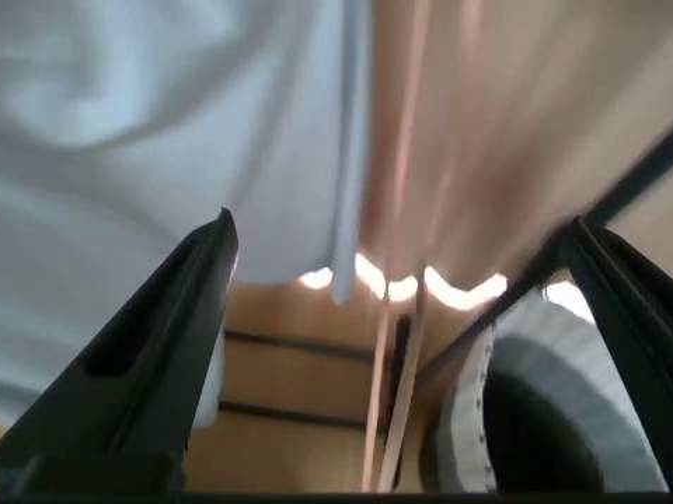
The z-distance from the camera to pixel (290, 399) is 995 millimeters.
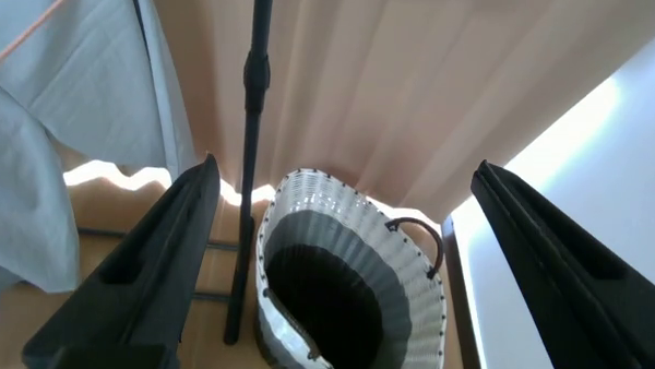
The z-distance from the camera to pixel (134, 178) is 1097 millimeters.
